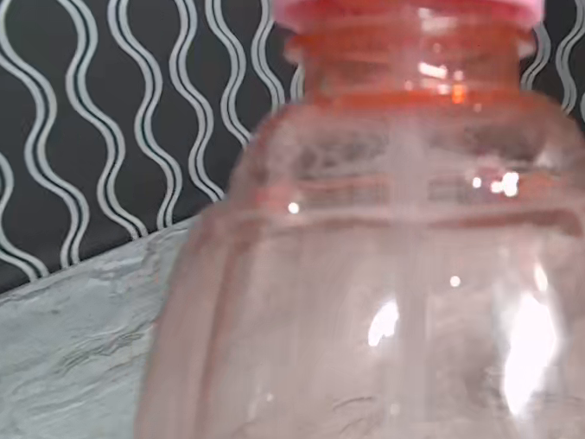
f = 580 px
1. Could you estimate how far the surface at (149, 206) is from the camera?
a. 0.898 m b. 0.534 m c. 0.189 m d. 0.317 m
b.
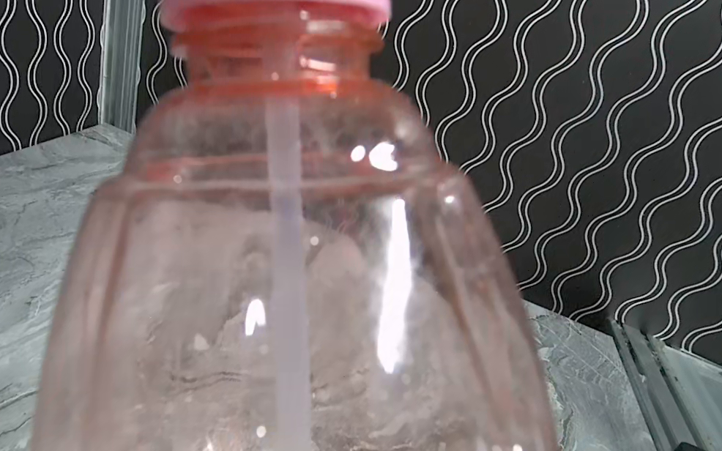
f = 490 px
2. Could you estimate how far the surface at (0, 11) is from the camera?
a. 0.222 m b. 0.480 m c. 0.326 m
b.
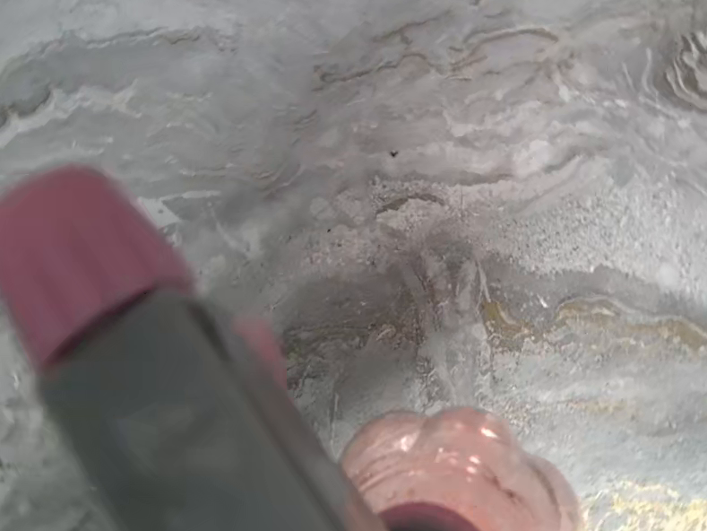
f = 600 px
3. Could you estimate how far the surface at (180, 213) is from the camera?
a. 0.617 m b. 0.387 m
b.
